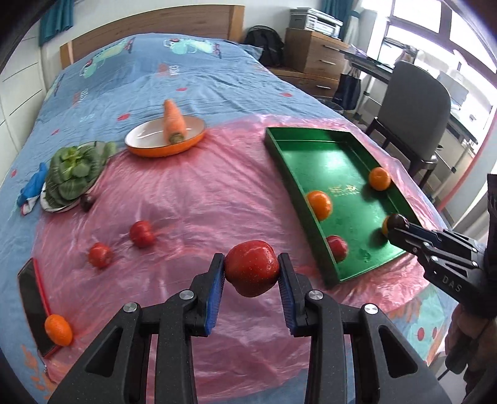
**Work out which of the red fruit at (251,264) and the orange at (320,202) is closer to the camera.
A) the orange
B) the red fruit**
B

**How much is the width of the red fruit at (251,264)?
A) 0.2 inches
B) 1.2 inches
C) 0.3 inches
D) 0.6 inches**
B

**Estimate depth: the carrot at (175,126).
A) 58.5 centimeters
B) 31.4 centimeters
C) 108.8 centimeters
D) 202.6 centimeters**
B

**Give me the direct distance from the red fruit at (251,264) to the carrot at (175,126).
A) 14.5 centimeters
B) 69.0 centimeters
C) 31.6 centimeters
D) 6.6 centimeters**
C

